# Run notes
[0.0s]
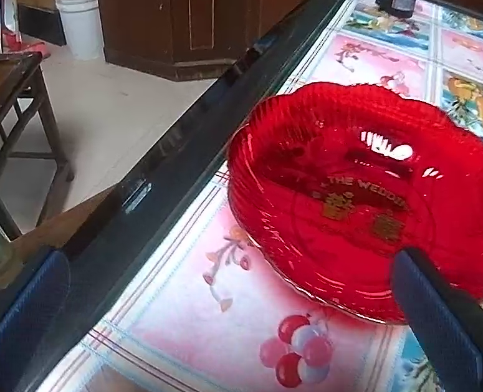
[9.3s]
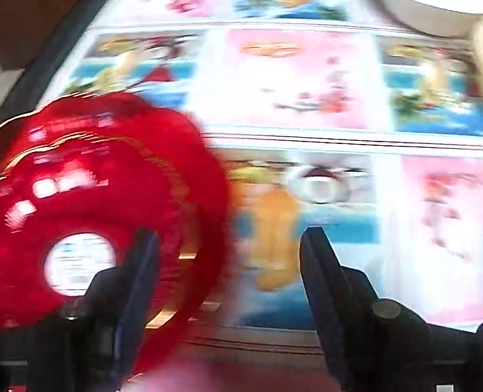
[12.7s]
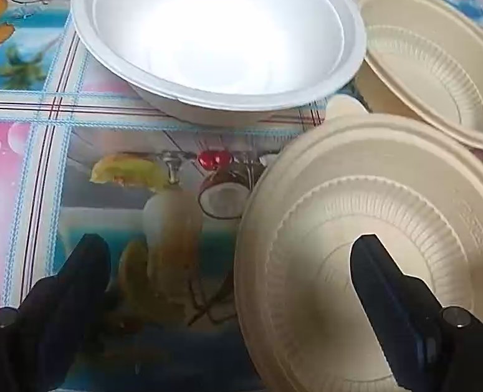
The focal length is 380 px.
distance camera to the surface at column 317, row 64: 187 millimeters
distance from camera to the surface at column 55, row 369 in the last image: 77 millimeters
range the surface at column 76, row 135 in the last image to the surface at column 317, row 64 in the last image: 128 millimeters
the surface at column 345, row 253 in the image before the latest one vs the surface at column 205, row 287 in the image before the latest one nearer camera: The surface at column 205, row 287 in the image before the latest one
